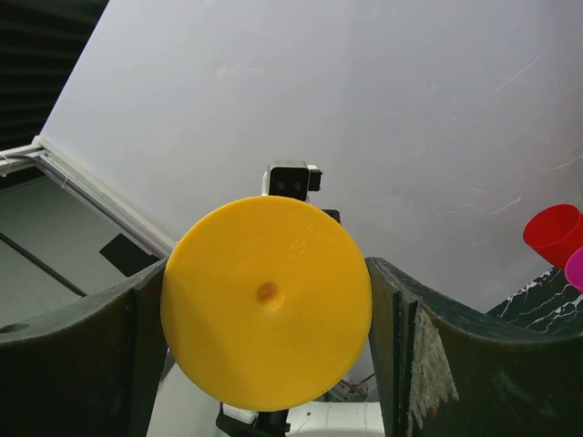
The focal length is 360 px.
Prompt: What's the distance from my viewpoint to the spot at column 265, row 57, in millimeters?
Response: 636 mm

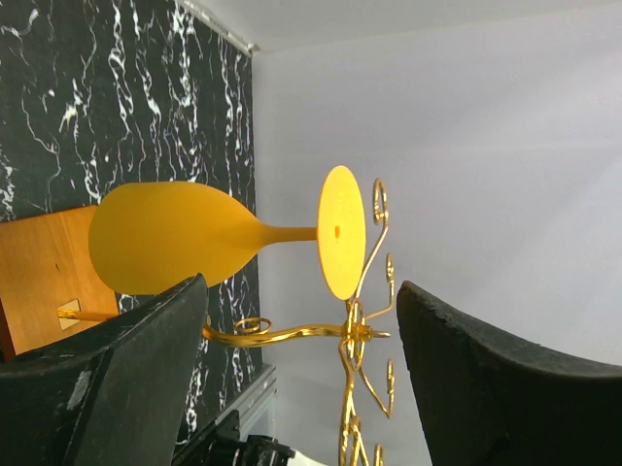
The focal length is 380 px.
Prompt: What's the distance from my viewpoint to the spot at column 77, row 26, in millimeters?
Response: 420 mm

